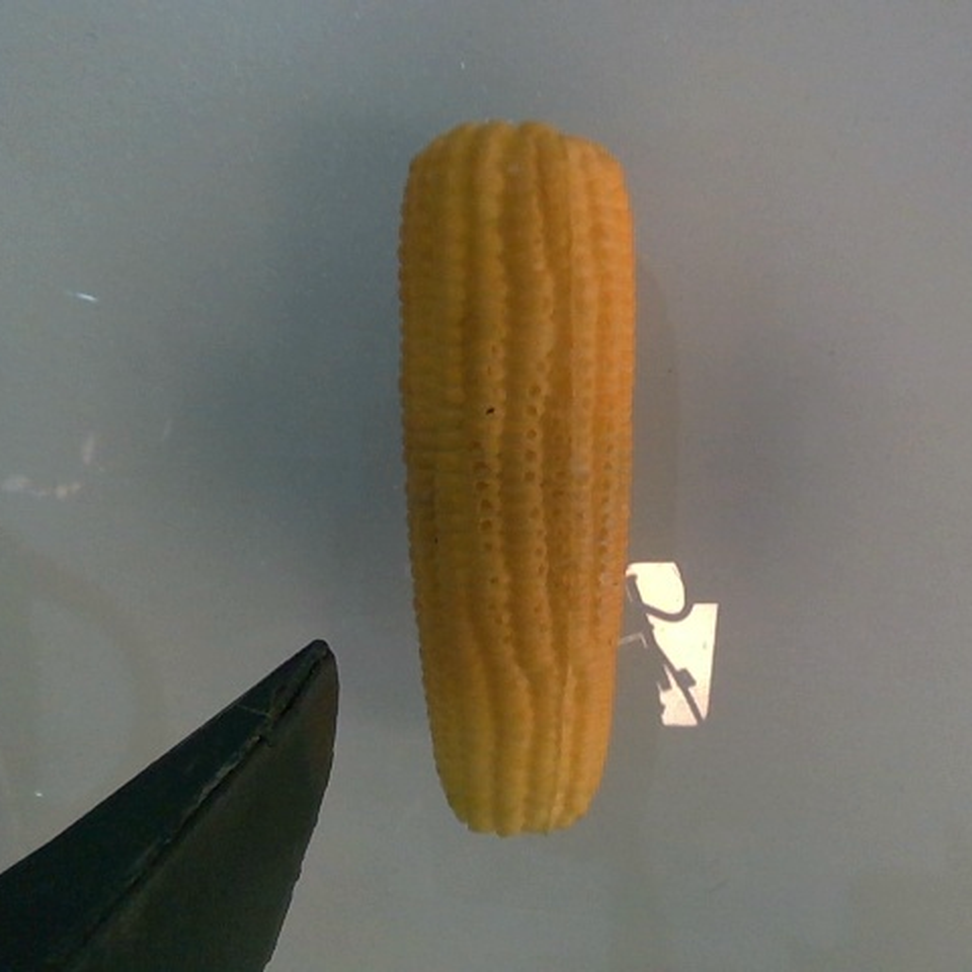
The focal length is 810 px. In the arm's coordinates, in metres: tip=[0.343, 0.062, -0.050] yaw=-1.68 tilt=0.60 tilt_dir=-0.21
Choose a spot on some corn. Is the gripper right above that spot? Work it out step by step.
Corn: at (517, 223)
Where the gripper would land: (615, 624)
Error right in the image ≈ -0.022 m
Error up in the image ≈ 0.079 m
Image right, in the arm's axes = (cos(yaw), sin(yaw)) = (cos(-1.68), sin(-1.68)) = (-0.109, -0.994)
Image up, in the arm's axes = (-sin(yaw), cos(yaw)) = (0.994, -0.109)
Move = error right · image right + error up · image up = -0.022 · (-0.109, -0.994) + 0.079 · (0.994, -0.109) = (0.081, 0.013) m
Goal = tip + move = (0.343, 0.062) + (0.081, 0.013) = (0.424, 0.075) m
Distance to move = √(0.081² + 0.013²) = 0.082 m
Lined up (within 0.02 m)? 0.082 ≥ 0.02, so no
